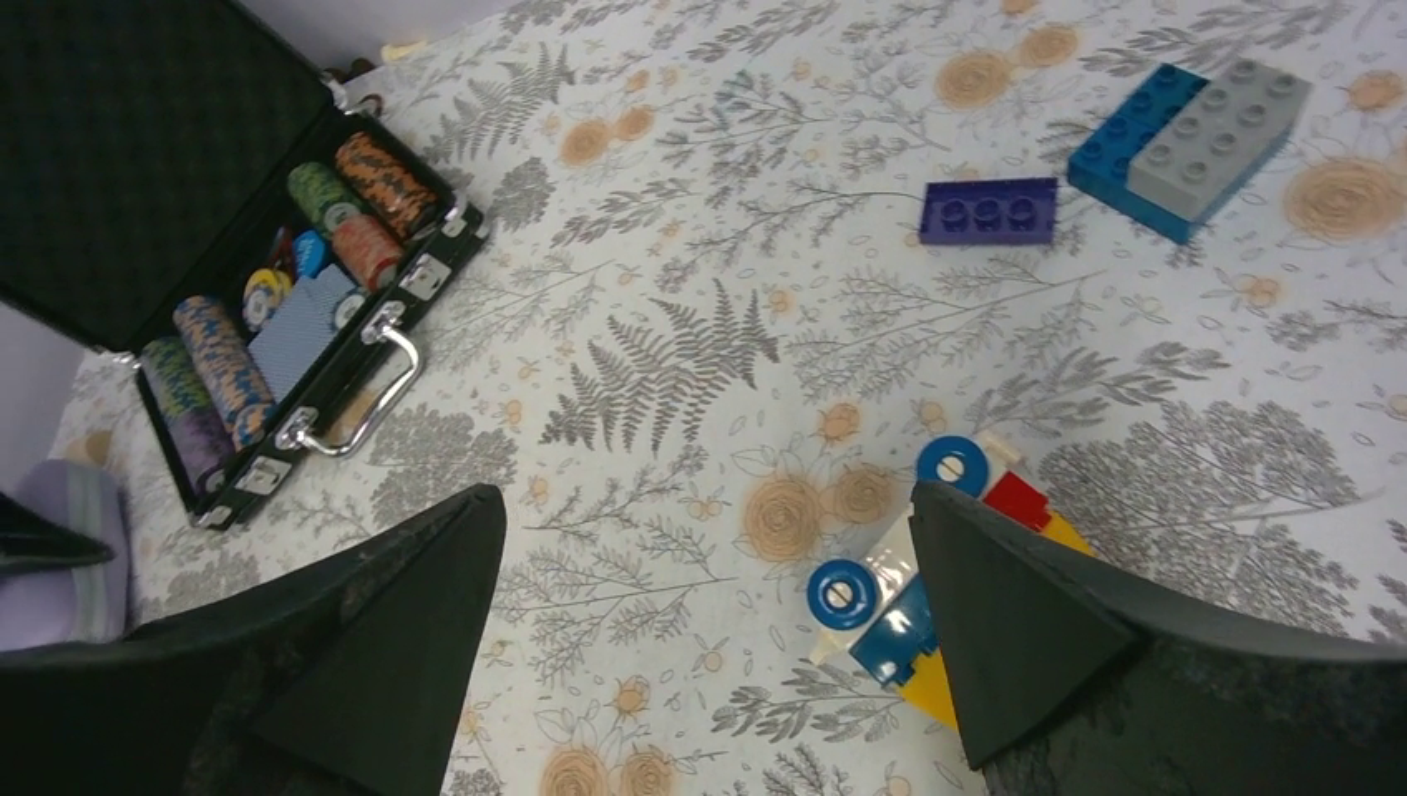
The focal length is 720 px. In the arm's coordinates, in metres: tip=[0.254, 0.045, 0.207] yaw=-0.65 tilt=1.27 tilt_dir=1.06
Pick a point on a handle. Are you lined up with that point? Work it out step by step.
Handle: at (296, 438)
Where the gripper would land if it went straight down: (869, 579)
Error right in the picture ≈ -0.389 m
Error up in the picture ≈ 0.120 m
Picture right, in the arm's axes = (cos(yaw), sin(yaw)) = (cos(-0.65), sin(-0.65)) = (0.796, -0.605)
Picture up, in the arm's axes = (-sin(yaw), cos(yaw)) = (0.605, 0.796)
Move = error right × picture right + error up × picture up = -0.389 × (0.796, -0.605) + 0.120 × (0.605, 0.796) = (-0.237, 0.331) m
Target = tip + move = (0.254, 0.045) + (-0.237, 0.331) = (0.017, 0.376) m
Distance to move = √((-0.237)² + 0.331²) = 0.407 m
Lined up (within 0.02 m)? 0.407 ≥ 0.02, so no
